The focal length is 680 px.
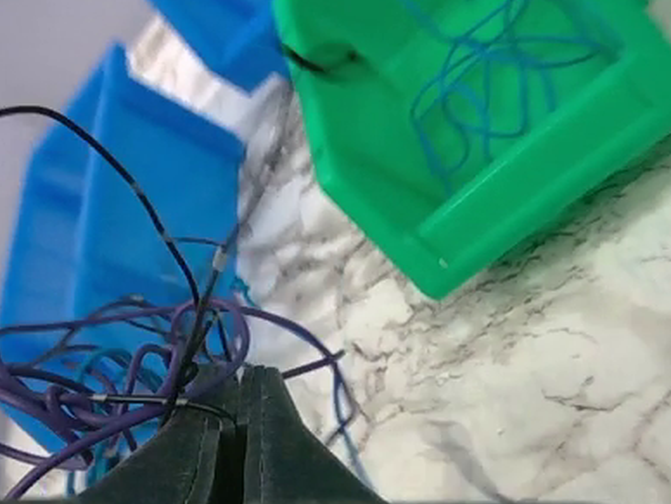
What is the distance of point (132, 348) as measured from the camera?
365 mm

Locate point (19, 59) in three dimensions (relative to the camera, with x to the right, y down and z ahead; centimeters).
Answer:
(-39.6, -24.1, 83.1)

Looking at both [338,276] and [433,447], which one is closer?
[433,447]

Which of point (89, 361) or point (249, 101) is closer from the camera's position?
point (89, 361)

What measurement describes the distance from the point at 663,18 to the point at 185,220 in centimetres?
28.0

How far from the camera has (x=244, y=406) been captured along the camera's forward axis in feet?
0.371

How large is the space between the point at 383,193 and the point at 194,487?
0.683 ft

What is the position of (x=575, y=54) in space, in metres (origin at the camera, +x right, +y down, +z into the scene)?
(0.098, -0.081, 0.295)

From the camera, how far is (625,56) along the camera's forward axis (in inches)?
8.83

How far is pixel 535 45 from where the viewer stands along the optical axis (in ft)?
1.025

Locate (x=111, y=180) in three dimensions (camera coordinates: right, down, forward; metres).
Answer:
(-0.133, -0.042, 0.397)

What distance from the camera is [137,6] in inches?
29.44

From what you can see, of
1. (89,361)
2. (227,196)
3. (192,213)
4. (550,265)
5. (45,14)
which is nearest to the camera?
(550,265)

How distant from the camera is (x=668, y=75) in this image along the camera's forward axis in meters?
0.221

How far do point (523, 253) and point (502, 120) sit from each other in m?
0.065

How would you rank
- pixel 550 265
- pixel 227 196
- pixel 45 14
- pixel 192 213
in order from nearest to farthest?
pixel 550 265, pixel 192 213, pixel 227 196, pixel 45 14

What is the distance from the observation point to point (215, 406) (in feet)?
0.369

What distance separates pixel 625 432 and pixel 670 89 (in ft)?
0.362

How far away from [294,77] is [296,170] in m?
0.119

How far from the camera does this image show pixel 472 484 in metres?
0.261

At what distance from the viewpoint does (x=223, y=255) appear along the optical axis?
0.426 metres

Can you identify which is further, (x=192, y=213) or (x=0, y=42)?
(x=0, y=42)

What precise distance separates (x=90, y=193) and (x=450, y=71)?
0.208 m
